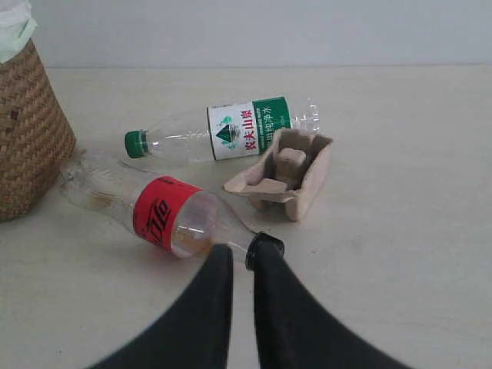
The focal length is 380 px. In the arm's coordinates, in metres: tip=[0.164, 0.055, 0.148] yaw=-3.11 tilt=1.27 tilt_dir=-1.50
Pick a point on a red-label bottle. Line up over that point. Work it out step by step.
Red-label bottle: pixel (162, 211)
Going straight down, the gripper lands: below the picture
Gap right in the picture: about -0.079 m
Gap up in the picture: about 0.153 m
Picture right, in the arm's axes = (cos(yaw), sin(yaw)) = (cos(-3.11), sin(-3.11)) = (-1.000, -0.032)
Picture up, in the arm's axes = (-sin(yaw), cos(yaw)) = (0.032, -1.000)
Move = gap right * picture right + gap up * picture up = -0.079 * (-1.000, -0.032) + 0.153 * (0.032, -1.000) = (0.084, -0.150) m
New position = tip + move = (0.164, 0.055) + (0.084, -0.150) = (0.248, -0.095) m
Length of the move = sqrt(0.084^2 + (-0.150)^2) = 0.172 m
Lined up already (within 0.02 m)? 0.172 >= 0.02, so no
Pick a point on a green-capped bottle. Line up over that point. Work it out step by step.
Green-capped bottle: pixel (231, 131)
Going straight down, the gripper lands: below the picture
Gap right in the picture: about -0.025 m
Gap up in the picture: about 0.284 m
Picture right, in the arm's axes = (cos(yaw), sin(yaw)) = (cos(-3.11), sin(-3.11)) = (-1.000, -0.032)
Picture up, in the arm's axes = (-sin(yaw), cos(yaw)) = (0.032, -1.000)
Move = gap right * picture right + gap up * picture up = -0.025 * (-1.000, -0.032) + 0.284 * (0.032, -1.000) = (0.034, -0.283) m
New position = tip + move = (0.164, 0.055) + (0.034, -0.283) = (0.198, -0.228) m
Length of the move = sqrt(0.034^2 + (-0.283)^2) = 0.285 m
Lined up already (within 0.02 m)? 0.285 >= 0.02, so no
